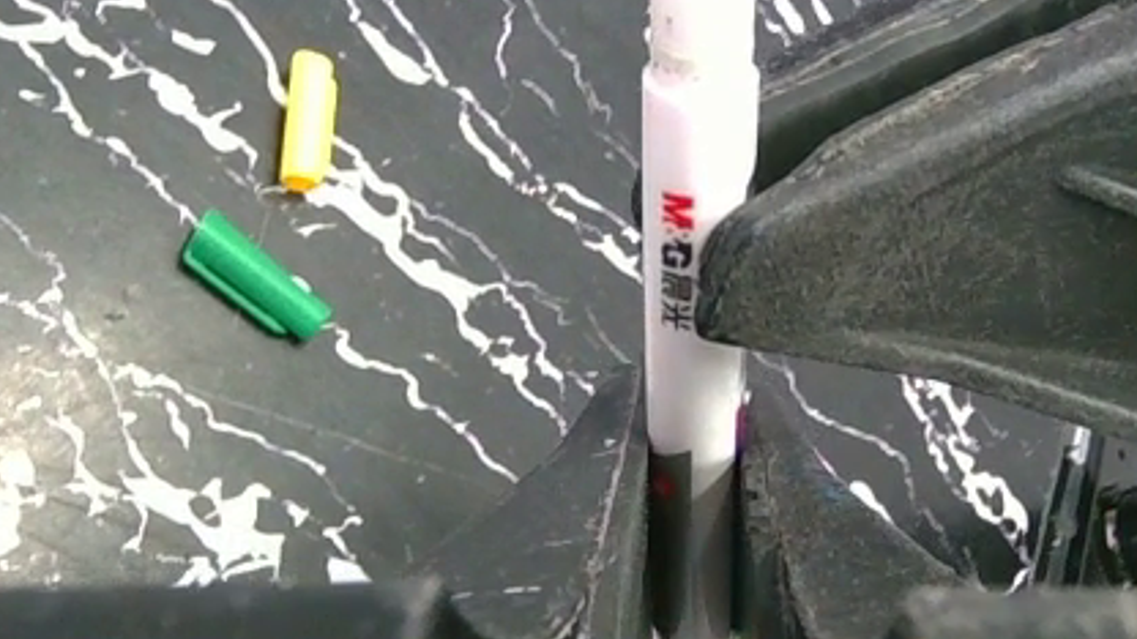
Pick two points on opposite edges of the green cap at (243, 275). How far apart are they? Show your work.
Actual span ≈ 3.9 cm
Edges: (193, 233), (312, 333)
Span in the image = √((312 - 193)² + (333 - 233)²) = 155 px
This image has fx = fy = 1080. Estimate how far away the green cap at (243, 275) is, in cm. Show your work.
Depth = focal length × actual span / span in the image = 1080 × 3.9 / 155 = 27.2 cm
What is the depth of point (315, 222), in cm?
30.8
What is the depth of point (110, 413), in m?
0.25
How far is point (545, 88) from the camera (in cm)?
38.9
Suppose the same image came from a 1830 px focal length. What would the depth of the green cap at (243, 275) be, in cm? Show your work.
Depth = focal length × actual span / span in the image = 1830 × 3.9 / 155 = 46.0 cm
